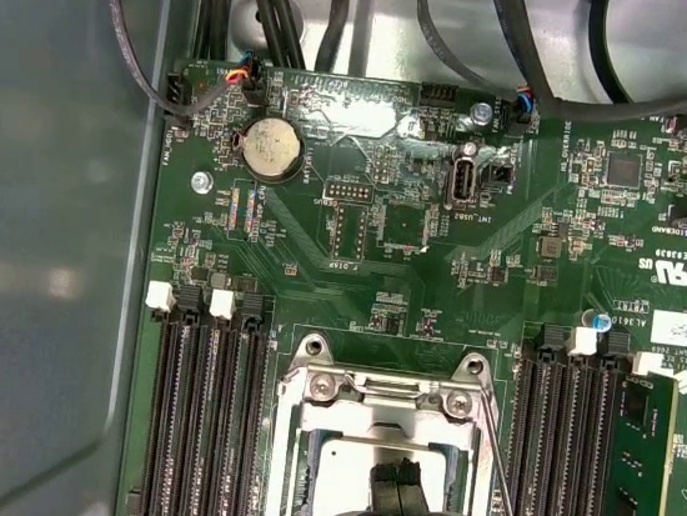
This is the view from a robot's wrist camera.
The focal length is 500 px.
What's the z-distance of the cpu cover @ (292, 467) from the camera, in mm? It's about 167 millimeters away.
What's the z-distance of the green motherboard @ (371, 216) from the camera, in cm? 17.3 centimeters.
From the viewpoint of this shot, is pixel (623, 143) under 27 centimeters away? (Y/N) Y.
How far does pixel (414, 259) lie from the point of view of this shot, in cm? The camera is 17.2 centimeters from pixel (414, 259).
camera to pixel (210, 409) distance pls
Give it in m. 0.170 meters, roughly.
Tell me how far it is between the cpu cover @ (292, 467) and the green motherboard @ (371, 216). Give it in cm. It's about 9.1 centimeters.
